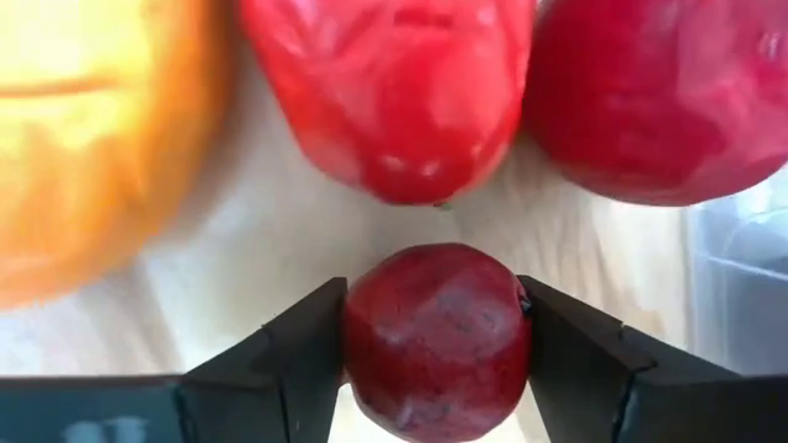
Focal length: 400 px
To place the red apple at the orange-yellow mango, the robot would have to move it horizontally to the left in the image.
the on-screen vertical direction for getting the small dark red fruit at 436,339 to the orange-yellow mango is up
In image terms, the vertical direction the red pepper must move to reach the small dark red fruit at 436,339 is down.
In the photo, the small dark red fruit at 436,339 appears, relative to the orange-yellow mango, more to the right.
Left/right direction to push the red apple to the red pepper: left.
Considering only the image's vertical axis, the way the red apple lies from the small dark red fruit at 436,339 is up.
